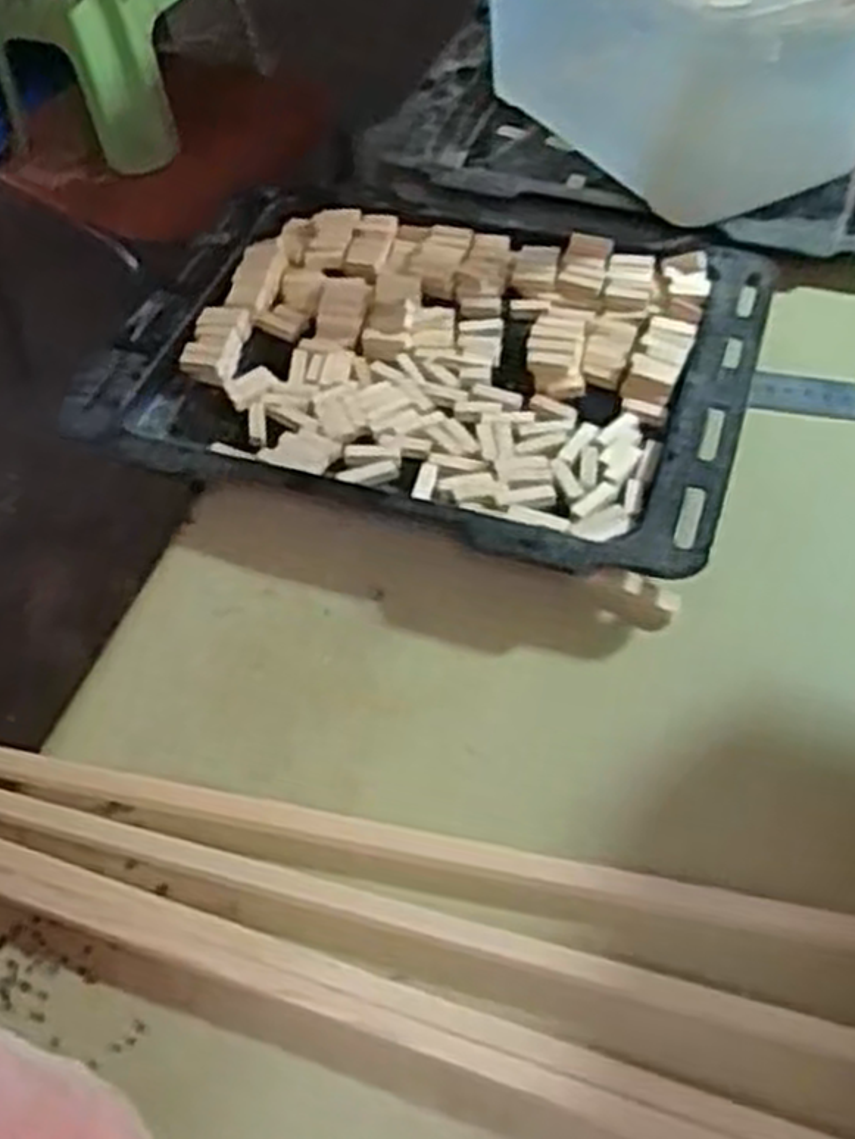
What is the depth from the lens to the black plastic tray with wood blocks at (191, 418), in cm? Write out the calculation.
Opposite edges: (142, 302), (739, 447)
Actual size across the line of sight ≈ 35.4 cm
Size in pixels = √((739 - 142)² + (447 - 302)²) = 614 px
Focal length ≈ 1160 px
Distance from the camera = focal length · actual size / size in pixels = 1160 · 35.4 / 614 = 66.9 cm
